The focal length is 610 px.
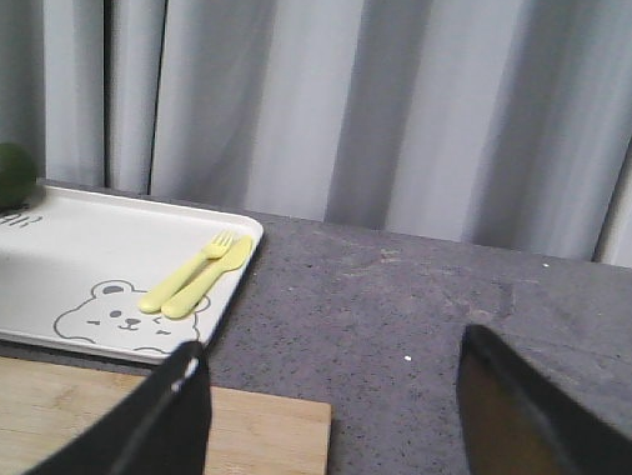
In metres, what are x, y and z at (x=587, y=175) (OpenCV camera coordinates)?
(0.308, -0.070, 0.692)

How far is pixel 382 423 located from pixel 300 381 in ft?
0.232

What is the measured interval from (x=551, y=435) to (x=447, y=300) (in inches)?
21.47

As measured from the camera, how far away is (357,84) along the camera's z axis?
68.9 cm

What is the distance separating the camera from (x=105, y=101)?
735mm

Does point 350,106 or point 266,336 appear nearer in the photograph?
point 266,336

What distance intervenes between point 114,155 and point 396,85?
35.1 cm

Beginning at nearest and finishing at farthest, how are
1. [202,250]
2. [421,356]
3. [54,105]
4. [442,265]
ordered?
[421,356] → [202,250] → [442,265] → [54,105]

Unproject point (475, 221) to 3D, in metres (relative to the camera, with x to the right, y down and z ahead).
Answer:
(0.193, -0.019, 0.740)

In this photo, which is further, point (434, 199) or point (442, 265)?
point (434, 199)

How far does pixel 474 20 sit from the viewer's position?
0.650 metres

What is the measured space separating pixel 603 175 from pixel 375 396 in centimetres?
40.1

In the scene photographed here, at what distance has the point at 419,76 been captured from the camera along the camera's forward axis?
69.6 centimetres

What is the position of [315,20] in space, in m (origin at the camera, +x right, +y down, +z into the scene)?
(-0.001, -0.242, 0.679)

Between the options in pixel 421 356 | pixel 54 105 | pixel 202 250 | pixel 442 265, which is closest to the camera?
pixel 421 356

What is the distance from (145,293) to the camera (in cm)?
55.3

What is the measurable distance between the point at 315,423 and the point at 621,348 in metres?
0.320

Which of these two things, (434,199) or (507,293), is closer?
(507,293)

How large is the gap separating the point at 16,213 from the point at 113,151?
0.453ft

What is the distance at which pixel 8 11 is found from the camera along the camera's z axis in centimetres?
71.6

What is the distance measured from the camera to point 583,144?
0.684 metres

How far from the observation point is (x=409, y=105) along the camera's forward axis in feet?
2.338

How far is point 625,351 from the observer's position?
0.560m
